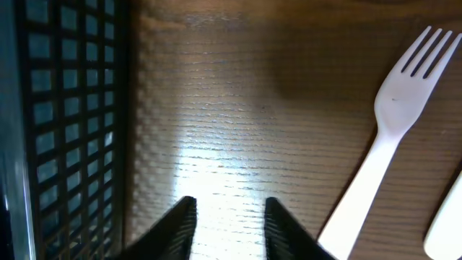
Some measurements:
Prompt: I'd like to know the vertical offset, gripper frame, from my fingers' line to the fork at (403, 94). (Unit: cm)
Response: Up by 3.3 centimetres.

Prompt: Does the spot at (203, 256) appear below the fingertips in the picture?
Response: Yes.

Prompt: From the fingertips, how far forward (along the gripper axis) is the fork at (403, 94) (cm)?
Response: 5.9 centimetres.

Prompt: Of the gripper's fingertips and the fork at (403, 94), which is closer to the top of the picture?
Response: The fork at (403, 94).

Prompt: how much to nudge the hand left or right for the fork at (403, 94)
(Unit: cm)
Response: Right by 10.1 centimetres.

